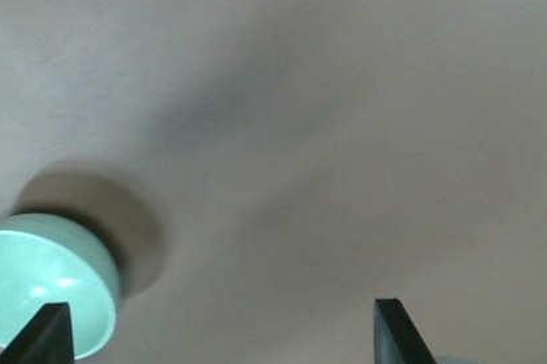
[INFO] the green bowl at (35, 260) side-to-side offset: 17.3 centimeters to the left.
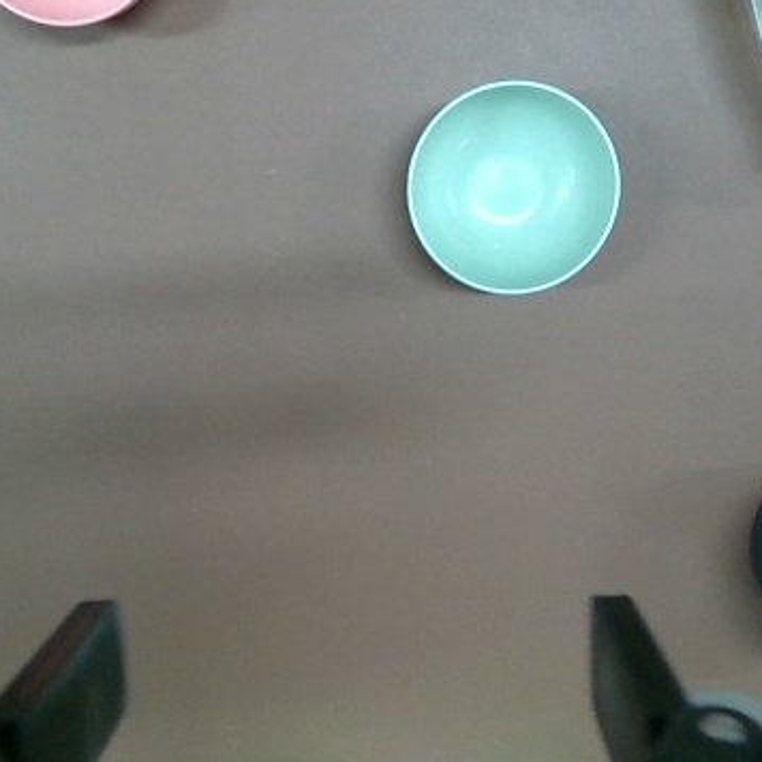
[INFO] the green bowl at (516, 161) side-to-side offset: 8.5 centimeters to the right.
